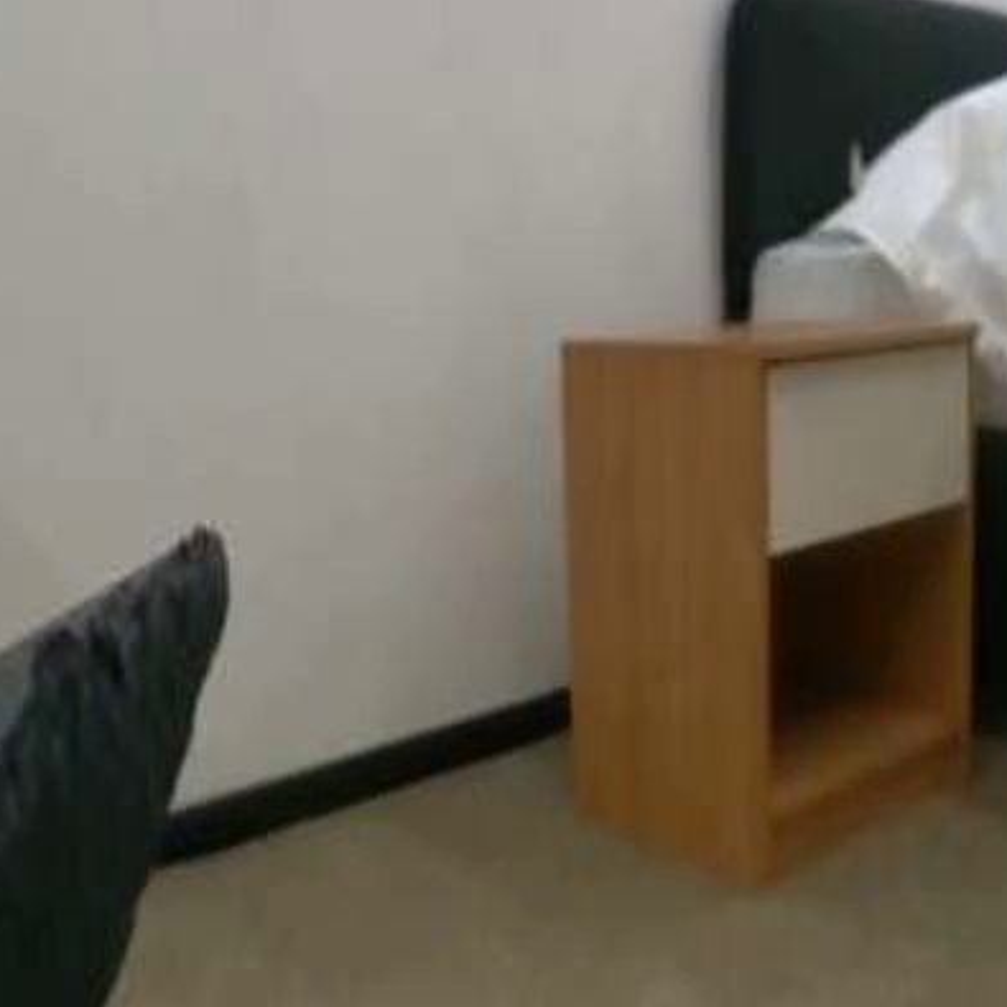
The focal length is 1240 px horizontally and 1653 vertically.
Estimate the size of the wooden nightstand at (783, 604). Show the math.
True size ≈ 47.9 cm
Edge pixels: (572, 609), (969, 600)
Apparent size = √((969 − 572)² + (609 − 600)²) = 397 px
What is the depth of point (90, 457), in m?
1.301
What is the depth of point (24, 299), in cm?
124.5
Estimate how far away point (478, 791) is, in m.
1.583
